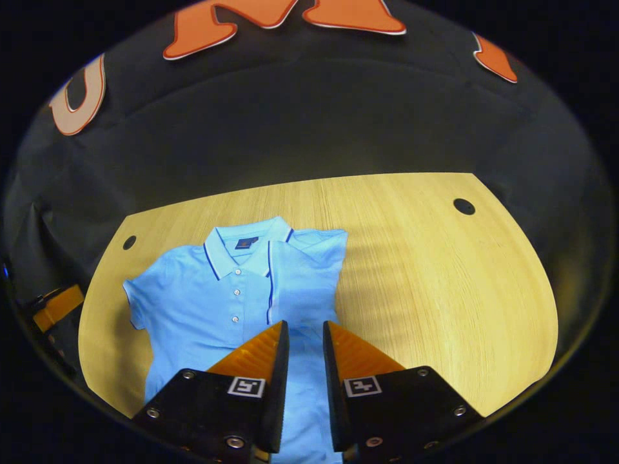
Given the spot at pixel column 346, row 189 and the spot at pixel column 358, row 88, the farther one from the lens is the spot at pixel column 346, row 189.
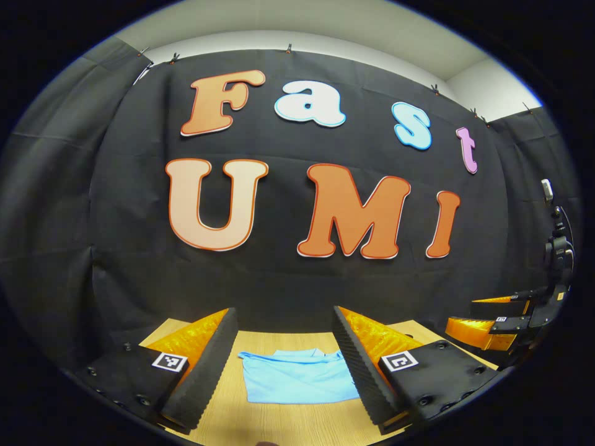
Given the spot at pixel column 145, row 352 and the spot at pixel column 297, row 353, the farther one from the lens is the spot at pixel column 297, row 353.
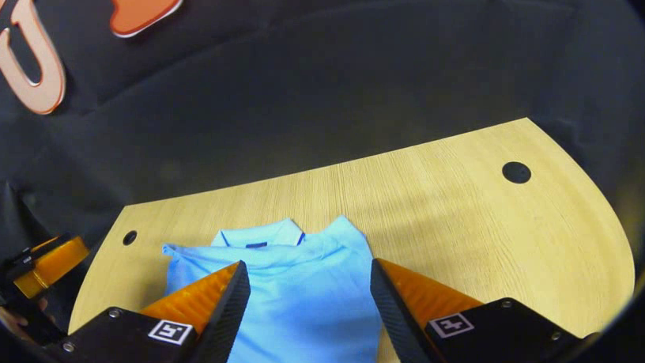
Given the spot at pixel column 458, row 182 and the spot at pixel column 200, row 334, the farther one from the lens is the spot at pixel column 458, row 182.
